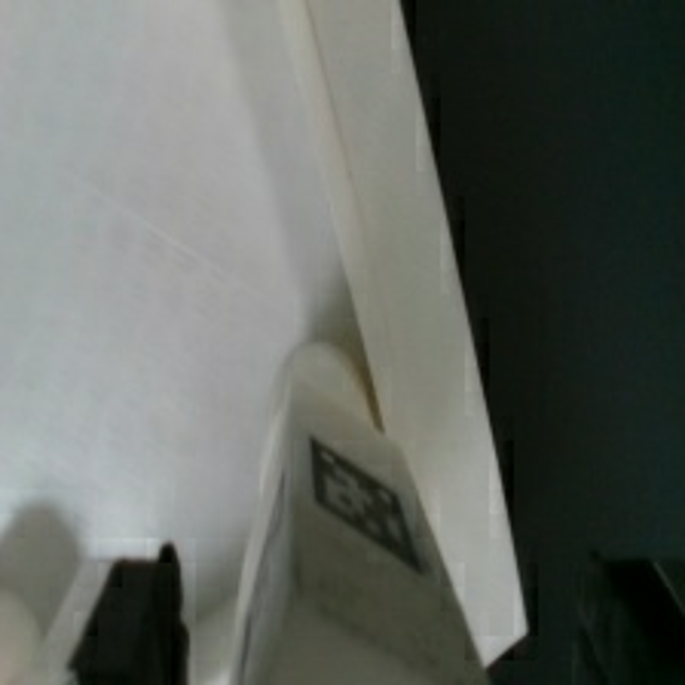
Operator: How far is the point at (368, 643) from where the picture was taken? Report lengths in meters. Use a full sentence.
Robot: The point at (368, 643) is at a depth of 0.064 m.
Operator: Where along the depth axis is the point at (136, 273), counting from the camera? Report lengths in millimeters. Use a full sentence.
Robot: Looking through the camera, the point at (136, 273) is about 144 mm away.
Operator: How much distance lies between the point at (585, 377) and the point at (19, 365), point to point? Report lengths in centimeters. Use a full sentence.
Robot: From the point at (585, 377) to the point at (19, 365) it is 17.8 cm.
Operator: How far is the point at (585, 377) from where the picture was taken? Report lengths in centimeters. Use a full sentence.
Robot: The point at (585, 377) has a depth from the camera of 16.1 cm.
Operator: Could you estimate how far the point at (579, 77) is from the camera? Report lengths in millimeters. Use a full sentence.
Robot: In this image, the depth of the point at (579, 77) is roughly 149 mm.
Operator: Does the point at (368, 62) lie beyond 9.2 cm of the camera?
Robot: Yep.
